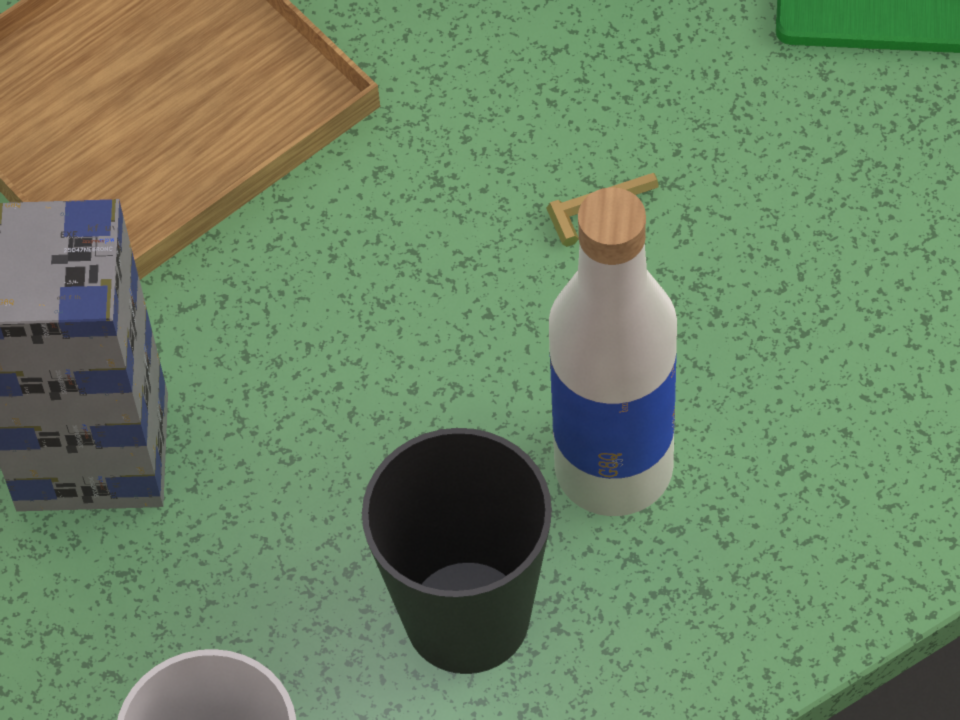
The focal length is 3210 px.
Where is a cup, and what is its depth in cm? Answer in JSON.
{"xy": [459, 541], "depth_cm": 157.3}
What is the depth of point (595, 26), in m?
1.754
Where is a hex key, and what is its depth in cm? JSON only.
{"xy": [571, 207], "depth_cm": 168.6}
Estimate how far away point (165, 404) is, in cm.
163.5
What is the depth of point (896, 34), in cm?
172.8
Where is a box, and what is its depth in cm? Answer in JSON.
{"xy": [77, 362], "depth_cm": 148.8}
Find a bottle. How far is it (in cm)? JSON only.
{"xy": [613, 365], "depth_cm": 147.8}
